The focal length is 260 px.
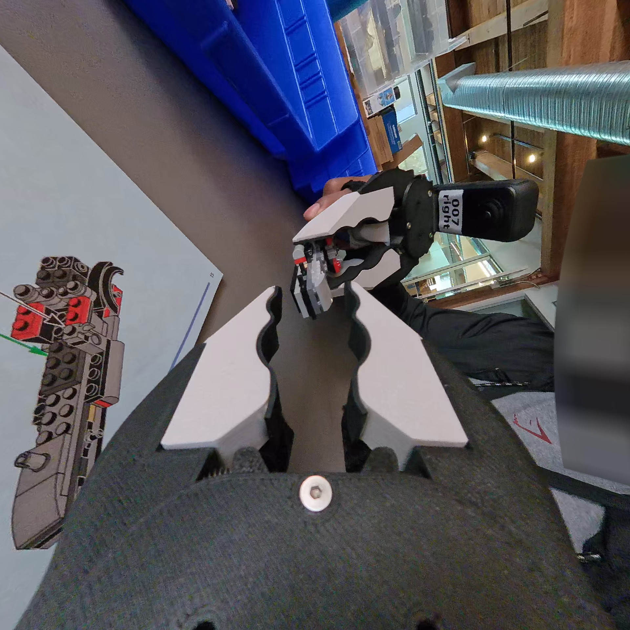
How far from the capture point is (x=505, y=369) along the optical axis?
1.283 feet

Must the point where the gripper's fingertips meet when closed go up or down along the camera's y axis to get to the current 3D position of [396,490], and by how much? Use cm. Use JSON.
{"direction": "down", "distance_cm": 5.0}

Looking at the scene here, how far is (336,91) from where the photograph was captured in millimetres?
278

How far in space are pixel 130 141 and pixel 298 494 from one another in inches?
6.64

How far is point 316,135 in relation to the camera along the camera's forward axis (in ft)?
0.930

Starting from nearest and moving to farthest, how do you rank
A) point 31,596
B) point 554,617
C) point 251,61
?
point 554,617 < point 31,596 < point 251,61

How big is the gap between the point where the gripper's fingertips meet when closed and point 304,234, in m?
0.058

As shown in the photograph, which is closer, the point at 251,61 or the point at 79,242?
the point at 79,242

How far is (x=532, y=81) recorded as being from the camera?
8.765ft

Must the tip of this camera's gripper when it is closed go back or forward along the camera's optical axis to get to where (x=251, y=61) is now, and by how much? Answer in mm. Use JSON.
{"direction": "forward", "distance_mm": 28}

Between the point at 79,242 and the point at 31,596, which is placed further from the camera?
the point at 79,242

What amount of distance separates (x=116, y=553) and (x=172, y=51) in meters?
0.267

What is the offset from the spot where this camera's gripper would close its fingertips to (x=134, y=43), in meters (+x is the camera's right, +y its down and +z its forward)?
(-0.104, -0.141, 0.000)

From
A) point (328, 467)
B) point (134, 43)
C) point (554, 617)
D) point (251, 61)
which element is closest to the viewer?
point (554, 617)

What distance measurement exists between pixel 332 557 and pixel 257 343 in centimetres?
6.2

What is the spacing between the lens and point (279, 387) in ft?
0.627

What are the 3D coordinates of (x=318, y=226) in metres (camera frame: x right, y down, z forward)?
(0.003, -0.065, 0.194)

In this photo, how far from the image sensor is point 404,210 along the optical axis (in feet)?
0.772

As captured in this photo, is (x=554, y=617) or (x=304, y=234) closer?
(x=554, y=617)

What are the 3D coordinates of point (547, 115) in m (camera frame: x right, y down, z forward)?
(2.222, -1.908, 2.526)

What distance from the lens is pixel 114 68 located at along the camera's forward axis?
0.134 m

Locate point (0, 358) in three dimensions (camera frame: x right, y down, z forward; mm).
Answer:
(-85, 12, 71)

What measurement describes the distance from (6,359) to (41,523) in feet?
0.146

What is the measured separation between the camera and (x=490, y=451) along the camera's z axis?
61mm

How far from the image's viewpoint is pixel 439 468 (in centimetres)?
5.8

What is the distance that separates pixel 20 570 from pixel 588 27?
440.1cm

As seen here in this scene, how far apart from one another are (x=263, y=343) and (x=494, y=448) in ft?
0.242
